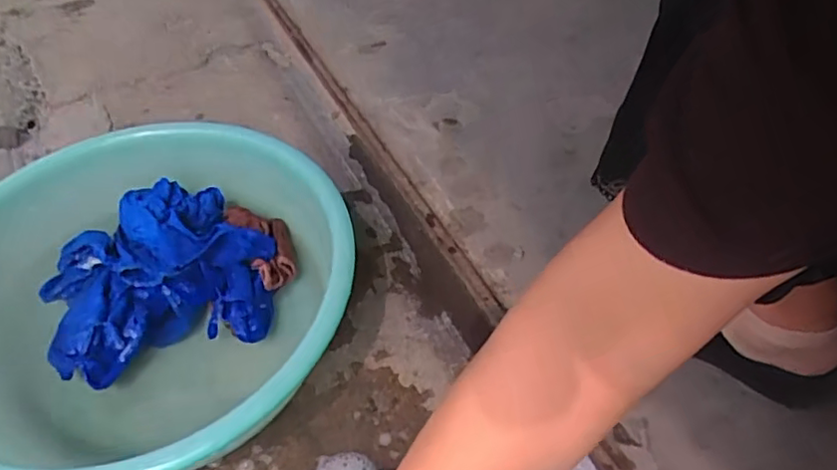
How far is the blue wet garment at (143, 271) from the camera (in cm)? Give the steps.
Edge pixels: (39, 294), (272, 294)
True span ≈ 22.0 cm
Apparent span = 272 - 39 = 233 px
Focal length ≈ 610 px
Distance = focal length × true span / apparent span = 610 × 22.0 / 233 = 57.6 cm
